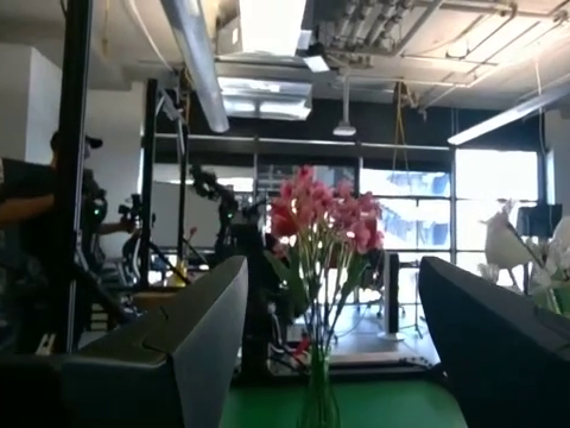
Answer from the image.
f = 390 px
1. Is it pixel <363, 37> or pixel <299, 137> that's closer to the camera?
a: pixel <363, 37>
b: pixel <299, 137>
a: pixel <363, 37>
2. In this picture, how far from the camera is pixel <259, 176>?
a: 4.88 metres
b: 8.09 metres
a: 4.88 metres
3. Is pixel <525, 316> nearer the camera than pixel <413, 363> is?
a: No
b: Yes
b: Yes
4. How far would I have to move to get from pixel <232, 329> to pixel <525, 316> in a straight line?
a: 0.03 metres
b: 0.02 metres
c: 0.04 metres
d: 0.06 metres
d: 0.06 metres
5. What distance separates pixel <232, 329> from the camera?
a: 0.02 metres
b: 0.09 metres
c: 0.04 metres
b: 0.09 metres
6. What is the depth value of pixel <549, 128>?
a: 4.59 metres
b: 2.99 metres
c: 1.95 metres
a: 4.59 metres
